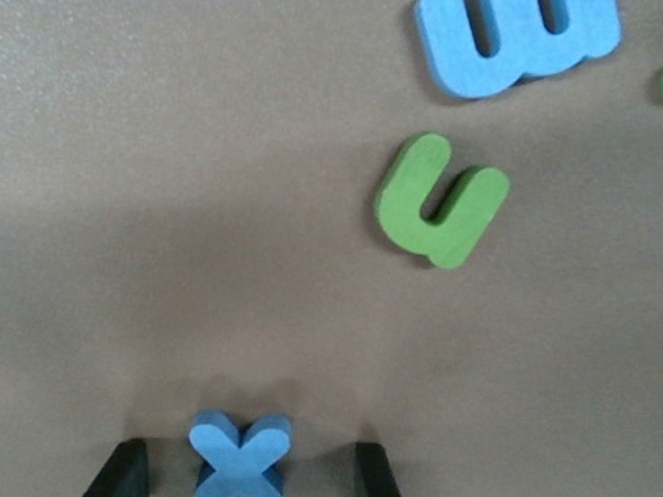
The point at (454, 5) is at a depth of 123 mm.
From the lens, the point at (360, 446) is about 152 mm away.
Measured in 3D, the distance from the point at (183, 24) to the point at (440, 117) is 58 mm.
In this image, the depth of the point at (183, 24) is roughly 128 mm.
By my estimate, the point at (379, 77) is 132 mm from the camera.
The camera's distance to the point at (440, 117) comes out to 134 mm.
